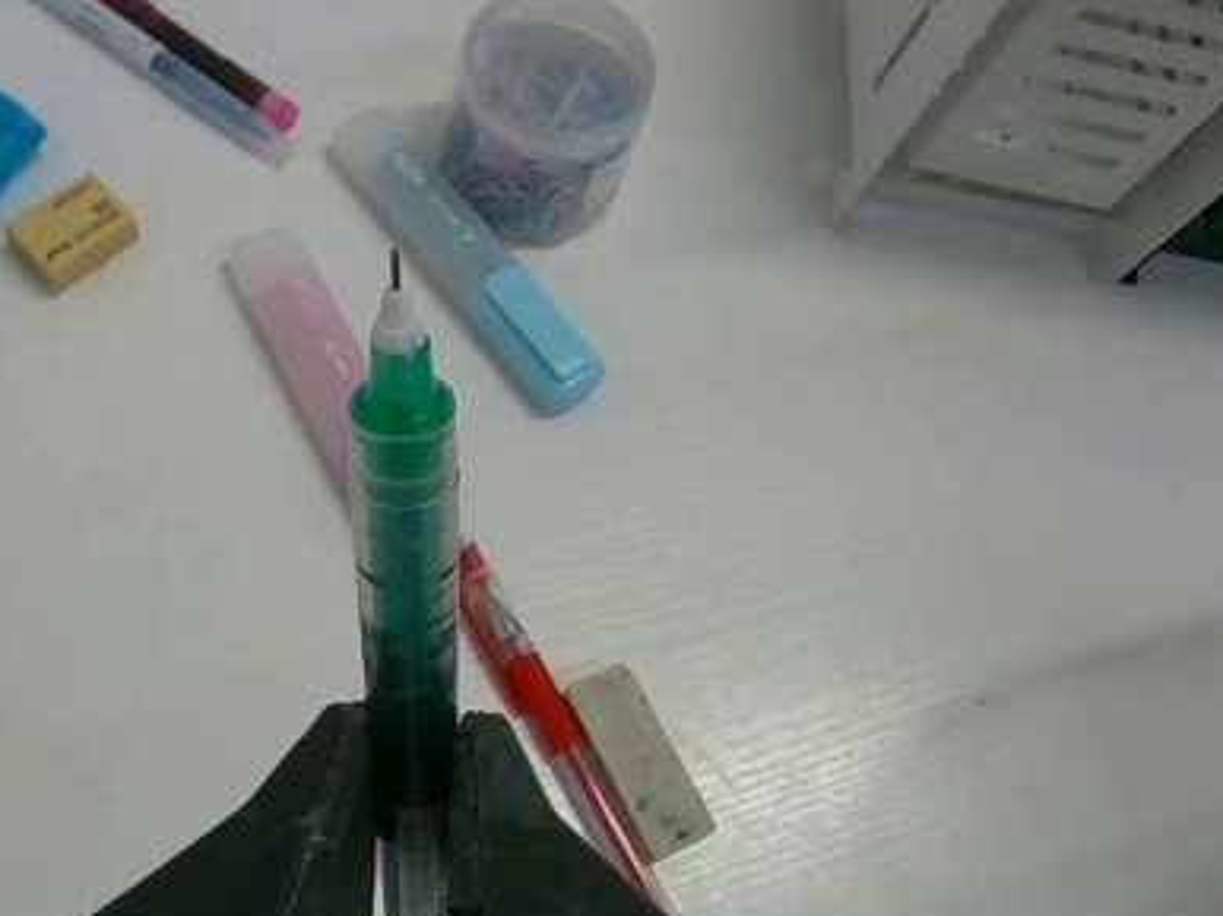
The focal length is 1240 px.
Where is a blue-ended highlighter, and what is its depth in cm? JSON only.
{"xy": [533, 343], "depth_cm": 37.4}
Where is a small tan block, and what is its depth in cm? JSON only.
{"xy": [83, 226], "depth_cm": 36.7}
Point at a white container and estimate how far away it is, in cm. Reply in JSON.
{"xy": [1104, 11], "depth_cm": 33.6}
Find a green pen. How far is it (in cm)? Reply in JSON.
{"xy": [407, 454], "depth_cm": 10.9}
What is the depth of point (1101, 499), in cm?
40.8
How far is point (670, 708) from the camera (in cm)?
35.9
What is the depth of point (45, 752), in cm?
32.6
